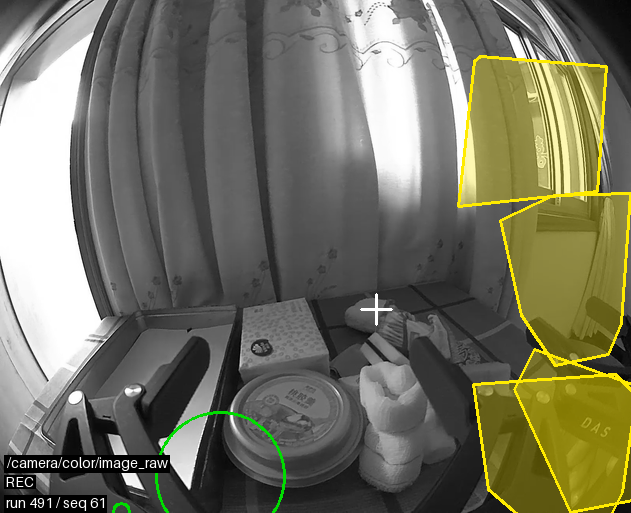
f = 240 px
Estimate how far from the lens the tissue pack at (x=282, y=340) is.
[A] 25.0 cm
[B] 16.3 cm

[A] 25.0 cm

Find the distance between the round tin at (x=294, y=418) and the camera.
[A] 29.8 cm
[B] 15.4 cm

[B] 15.4 cm

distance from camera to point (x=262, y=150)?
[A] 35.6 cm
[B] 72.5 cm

[A] 35.6 cm

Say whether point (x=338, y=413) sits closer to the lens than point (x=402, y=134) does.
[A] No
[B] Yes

[B] Yes

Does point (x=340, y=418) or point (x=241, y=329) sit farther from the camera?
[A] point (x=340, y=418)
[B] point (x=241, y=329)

[B] point (x=241, y=329)

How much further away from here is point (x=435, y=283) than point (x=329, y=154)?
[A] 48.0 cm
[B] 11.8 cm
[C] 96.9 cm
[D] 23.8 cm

[B] 11.8 cm

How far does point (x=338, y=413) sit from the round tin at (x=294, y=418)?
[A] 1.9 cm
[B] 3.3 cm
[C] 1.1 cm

[B] 3.3 cm

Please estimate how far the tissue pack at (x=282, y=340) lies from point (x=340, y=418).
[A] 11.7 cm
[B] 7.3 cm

[A] 11.7 cm

